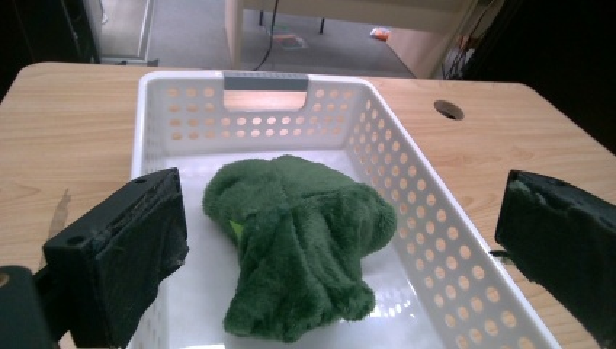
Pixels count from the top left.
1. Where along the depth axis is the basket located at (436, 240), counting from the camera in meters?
Roughly 0.238 meters
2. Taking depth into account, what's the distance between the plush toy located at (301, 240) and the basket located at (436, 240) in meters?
Roughly 0.111 meters
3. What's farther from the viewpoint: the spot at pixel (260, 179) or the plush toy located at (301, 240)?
The spot at pixel (260, 179)
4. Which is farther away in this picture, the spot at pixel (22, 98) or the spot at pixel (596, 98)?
The spot at pixel (596, 98)
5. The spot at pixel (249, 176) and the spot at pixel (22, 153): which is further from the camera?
The spot at pixel (22, 153)
